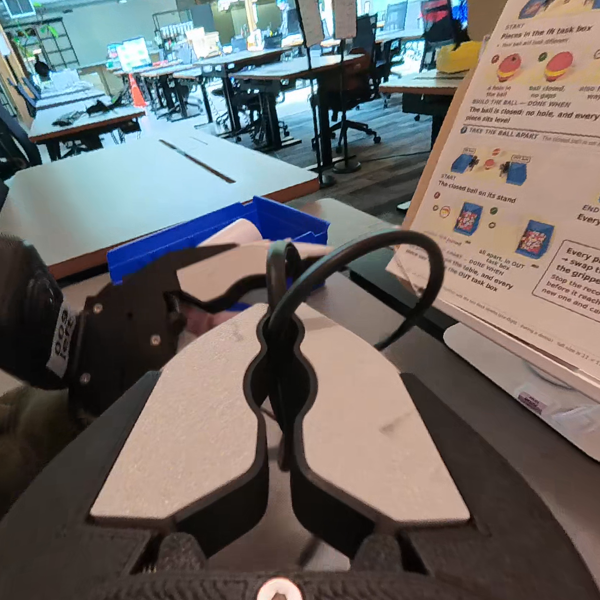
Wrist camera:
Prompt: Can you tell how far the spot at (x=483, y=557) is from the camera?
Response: 0.057 m

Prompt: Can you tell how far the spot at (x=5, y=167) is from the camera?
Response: 3.450 m

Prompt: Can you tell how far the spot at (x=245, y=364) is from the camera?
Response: 0.096 m

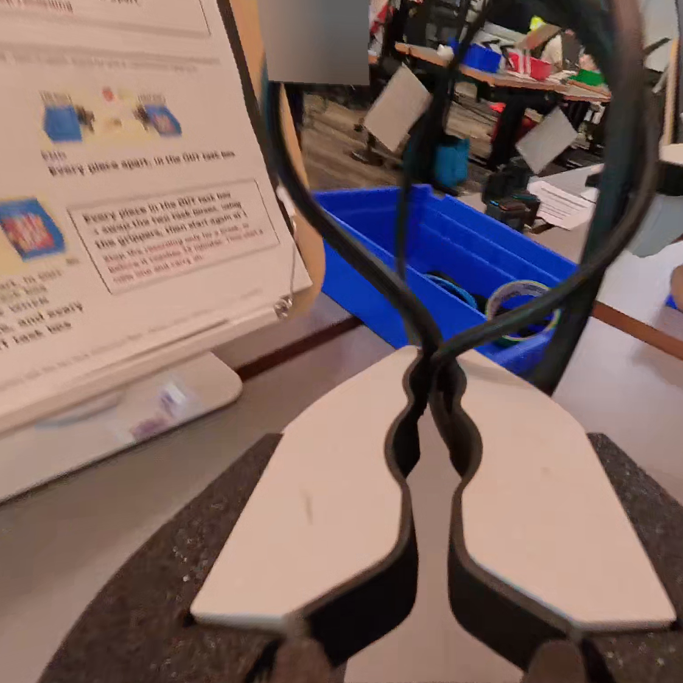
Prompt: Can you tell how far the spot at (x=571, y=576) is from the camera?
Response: 0.060 m

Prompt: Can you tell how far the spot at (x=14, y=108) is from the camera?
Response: 0.280 m

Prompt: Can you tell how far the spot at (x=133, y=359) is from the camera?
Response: 0.298 m

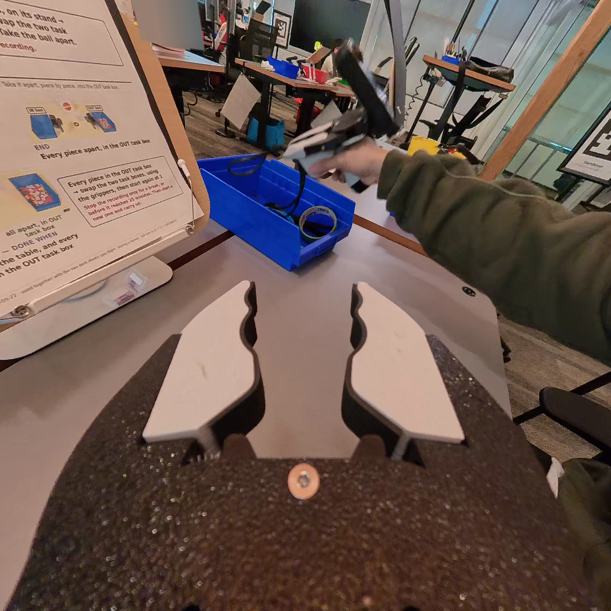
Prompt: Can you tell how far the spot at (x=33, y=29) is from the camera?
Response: 0.216 m

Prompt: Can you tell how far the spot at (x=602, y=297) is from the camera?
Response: 0.272 m

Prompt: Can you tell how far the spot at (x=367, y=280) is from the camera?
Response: 0.549 m

